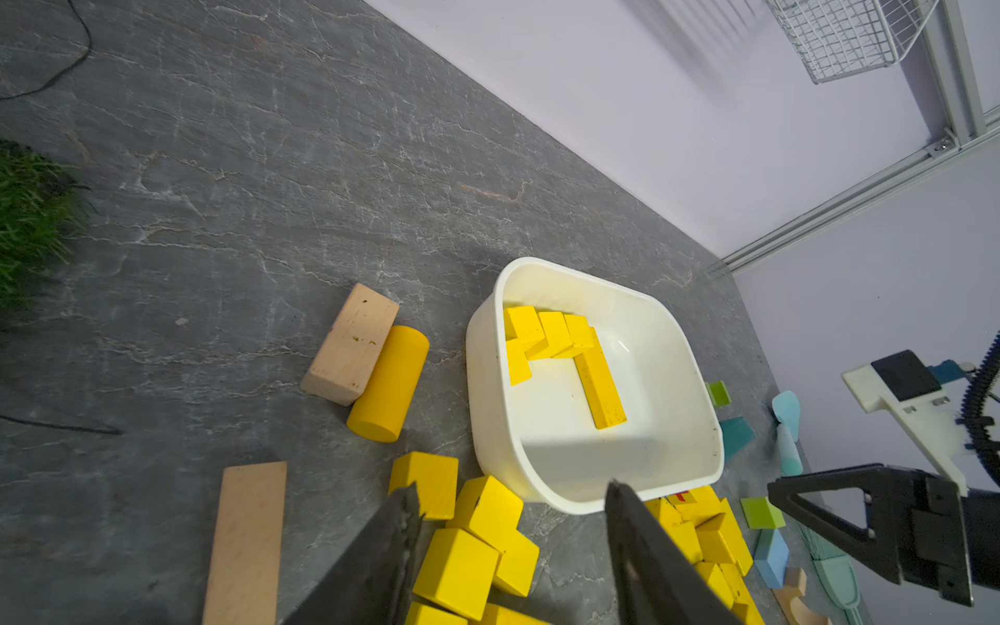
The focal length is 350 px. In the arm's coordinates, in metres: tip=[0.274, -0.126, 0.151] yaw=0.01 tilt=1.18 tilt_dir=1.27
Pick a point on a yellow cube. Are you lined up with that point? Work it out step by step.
Yellow cube: at (557, 341)
Spot straight below the gripper: (349, 535)
Offset right in the image ≈ 0.131 m
Offset up in the image ≈ 0.136 m
Image right, in the arm's axes = (cos(yaw), sin(yaw)) = (cos(0.01), sin(0.01)) = (1.000, 0.010)
Image up, in the arm's axes = (-sin(yaw), cos(yaw)) = (-0.010, 1.000)
Move = offset right × image right + offset up × image up = 0.131 × (1.000, 0.010) + 0.136 × (-0.010, 1.000) = (0.130, 0.137) m
Target = tip + move = (0.274, -0.126) + (0.130, 0.137) = (0.404, 0.011) m
Distance to move = √(0.130² + 0.137²) = 0.189 m
Lined up (within 0.02 m)? 0.189 ≥ 0.02, so no
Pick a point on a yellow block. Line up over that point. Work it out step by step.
Yellow block: at (428, 470)
Spot straight below the gripper: (349, 535)
Offset right in the image ≈ 0.027 m
Offset up in the image ≈ 0.028 m
Image right, in the arm's axes = (cos(yaw), sin(yaw)) = (cos(0.01), sin(0.01)) = (1.000, 0.010)
Image up, in the arm's axes = (-sin(yaw), cos(yaw)) = (-0.010, 1.000)
Move = offset right × image right + offset up × image up = 0.027 × (1.000, 0.010) + 0.028 × (-0.010, 1.000) = (0.027, 0.028) m
Target = tip + move = (0.274, -0.126) + (0.027, 0.028) = (0.301, -0.098) m
Distance to move = √(0.027² + 0.028²) = 0.039 m
Already lined up (within 0.02 m)? 0.039 ≥ 0.02, so no
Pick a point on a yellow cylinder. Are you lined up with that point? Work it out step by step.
Yellow cylinder: at (380, 409)
Spot straight below the gripper: (349, 535)
Offset right in the image ≈ -0.005 m, ignoring height (the point only appears right of the landing spot because of the viewpoint)
Offset up in the image ≈ 0.054 m
Image right, in the arm's axes = (cos(yaw), sin(yaw)) = (cos(0.01), sin(0.01)) = (1.000, 0.010)
Image up, in the arm's axes = (-sin(yaw), cos(yaw)) = (-0.010, 1.000)
Move = offset right × image right + offset up × image up = -0.005 × (1.000, 0.010) + 0.054 × (-0.010, 1.000) = (-0.006, 0.054) m
Target = tip + move = (0.274, -0.126) + (-0.006, 0.054) = (0.268, -0.072) m
Distance to move = √((-0.006)² + 0.054²) = 0.054 m
Lined up (within 0.02 m)? 0.054 ≥ 0.02, so no
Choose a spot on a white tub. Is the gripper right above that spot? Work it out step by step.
White tub: at (543, 450)
Spot straight below the gripper: (349, 535)
Offset right in the image ≈ 0.137 m
Offset up in the image ≈ 0.059 m
Image right, in the arm's axes = (cos(yaw), sin(yaw)) = (cos(0.01), sin(0.01)) = (1.000, 0.010)
Image up, in the arm's axes = (-sin(yaw), cos(yaw)) = (-0.010, 1.000)
Move = offset right × image right + offset up × image up = 0.137 × (1.000, 0.010) + 0.059 × (-0.010, 1.000) = (0.136, 0.060) m
Target = tip + move = (0.274, -0.126) + (0.136, 0.060) = (0.410, -0.066) m
Distance to move = √(0.136² + 0.060²) = 0.149 m
Lined up (within 0.02 m)? 0.149 ≥ 0.02, so no
